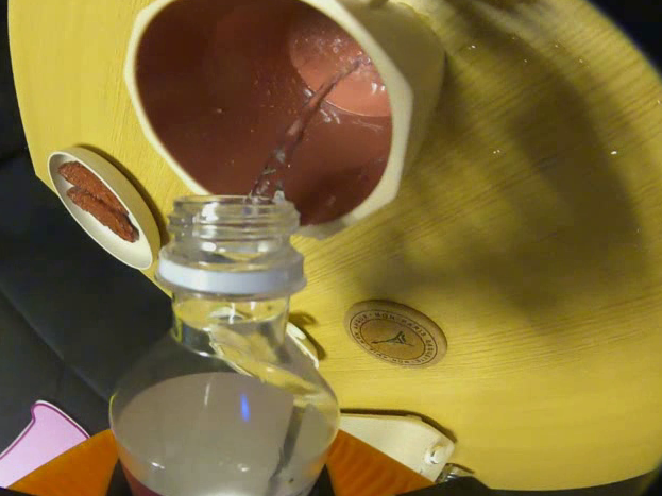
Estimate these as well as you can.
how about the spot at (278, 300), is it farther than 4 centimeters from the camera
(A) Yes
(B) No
(A) Yes
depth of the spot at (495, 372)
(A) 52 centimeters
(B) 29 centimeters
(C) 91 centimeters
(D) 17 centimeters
(B) 29 centimeters
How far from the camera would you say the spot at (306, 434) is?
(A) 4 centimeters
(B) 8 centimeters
(B) 8 centimeters
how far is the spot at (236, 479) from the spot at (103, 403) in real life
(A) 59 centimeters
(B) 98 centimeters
(A) 59 centimeters
